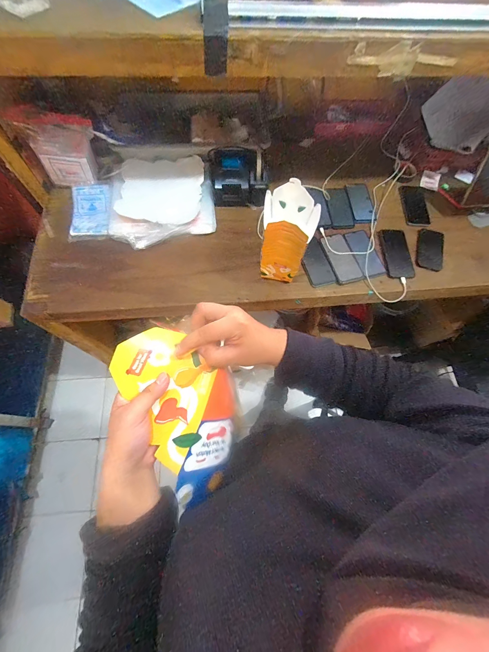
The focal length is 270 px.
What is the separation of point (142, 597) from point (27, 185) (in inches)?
37.00

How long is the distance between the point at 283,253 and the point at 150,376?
45.3cm

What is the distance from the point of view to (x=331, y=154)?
0.88 meters

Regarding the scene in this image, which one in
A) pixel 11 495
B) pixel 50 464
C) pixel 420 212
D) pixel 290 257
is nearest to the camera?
pixel 290 257

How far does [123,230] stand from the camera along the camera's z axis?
76.1 centimetres

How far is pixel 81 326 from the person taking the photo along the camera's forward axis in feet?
2.79

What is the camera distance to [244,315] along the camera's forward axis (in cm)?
31.3

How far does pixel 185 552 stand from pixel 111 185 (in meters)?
0.92

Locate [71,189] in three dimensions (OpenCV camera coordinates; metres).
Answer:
(-0.513, -0.406, 0.800)

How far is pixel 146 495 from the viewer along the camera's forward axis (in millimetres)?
303

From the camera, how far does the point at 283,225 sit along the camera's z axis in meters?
0.57

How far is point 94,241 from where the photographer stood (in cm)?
75.4

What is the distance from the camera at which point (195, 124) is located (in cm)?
81.7

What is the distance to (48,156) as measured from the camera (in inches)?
27.97

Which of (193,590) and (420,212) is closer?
(193,590)

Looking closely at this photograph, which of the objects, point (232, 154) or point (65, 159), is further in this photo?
point (232, 154)

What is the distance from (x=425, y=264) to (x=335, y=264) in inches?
13.45

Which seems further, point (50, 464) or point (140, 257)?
point (50, 464)

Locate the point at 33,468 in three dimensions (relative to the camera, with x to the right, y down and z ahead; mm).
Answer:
(-964, 654, 1233)

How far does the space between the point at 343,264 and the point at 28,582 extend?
5.561 feet

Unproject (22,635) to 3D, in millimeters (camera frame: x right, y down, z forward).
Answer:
(-822, 1143, 997)

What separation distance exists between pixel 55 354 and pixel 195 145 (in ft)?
4.09

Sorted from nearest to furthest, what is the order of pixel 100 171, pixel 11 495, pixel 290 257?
1. pixel 290 257
2. pixel 100 171
3. pixel 11 495
